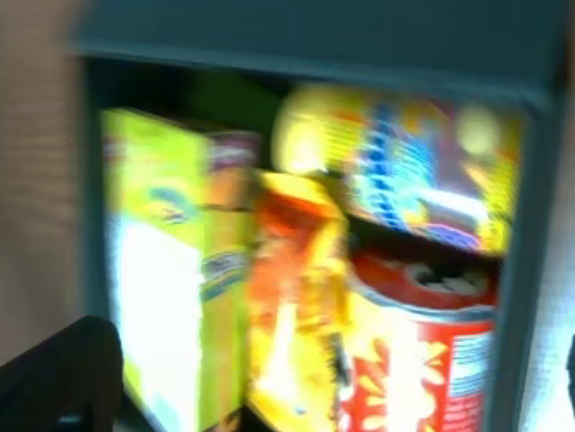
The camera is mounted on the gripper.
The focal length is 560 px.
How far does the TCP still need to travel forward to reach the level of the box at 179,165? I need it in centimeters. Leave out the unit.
13.5

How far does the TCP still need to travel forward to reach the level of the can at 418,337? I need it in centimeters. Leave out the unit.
8.0

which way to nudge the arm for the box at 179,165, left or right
left

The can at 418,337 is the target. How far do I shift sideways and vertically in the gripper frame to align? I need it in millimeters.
right 28; down 69

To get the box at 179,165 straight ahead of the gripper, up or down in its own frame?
down

